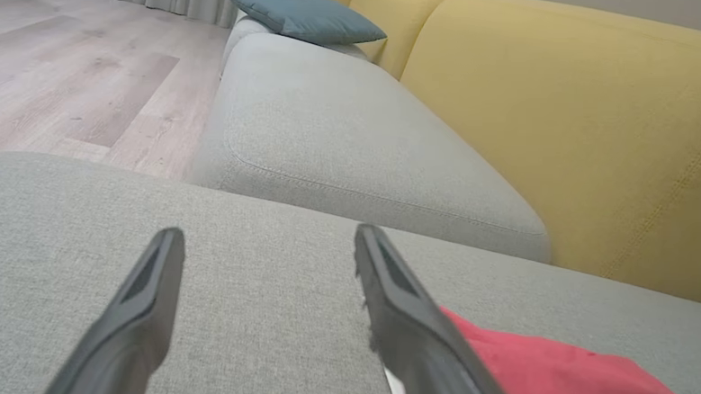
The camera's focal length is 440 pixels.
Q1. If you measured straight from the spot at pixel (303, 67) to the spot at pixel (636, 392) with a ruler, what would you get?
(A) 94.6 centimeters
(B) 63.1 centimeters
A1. A

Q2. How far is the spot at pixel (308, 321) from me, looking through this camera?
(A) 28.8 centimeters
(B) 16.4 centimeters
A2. A

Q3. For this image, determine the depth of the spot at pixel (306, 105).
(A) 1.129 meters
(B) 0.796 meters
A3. B

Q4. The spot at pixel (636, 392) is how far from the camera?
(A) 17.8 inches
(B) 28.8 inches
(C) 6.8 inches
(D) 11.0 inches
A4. D

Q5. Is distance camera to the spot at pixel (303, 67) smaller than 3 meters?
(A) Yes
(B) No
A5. A

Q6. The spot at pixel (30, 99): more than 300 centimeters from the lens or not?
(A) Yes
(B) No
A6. B

